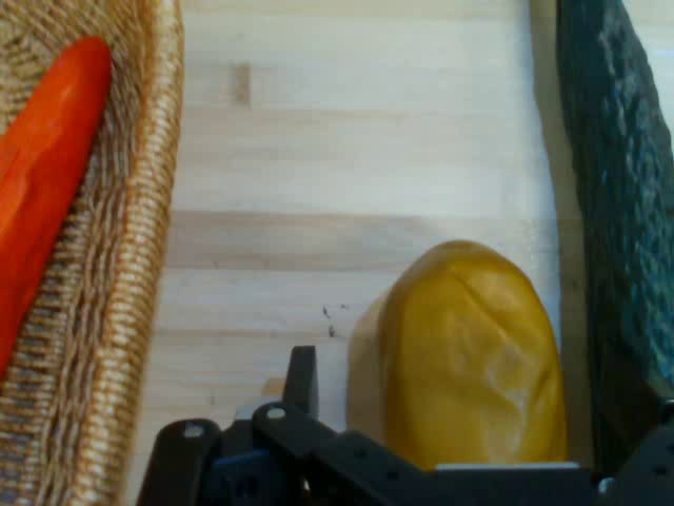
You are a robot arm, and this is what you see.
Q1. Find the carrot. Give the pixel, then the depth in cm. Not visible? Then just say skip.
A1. <41, 179>, 21.1 centimetres

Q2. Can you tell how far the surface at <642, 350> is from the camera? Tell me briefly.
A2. The range from the camera to the surface at <642, 350> is 20.2 centimetres.

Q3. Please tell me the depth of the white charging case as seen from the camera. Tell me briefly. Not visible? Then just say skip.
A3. skip

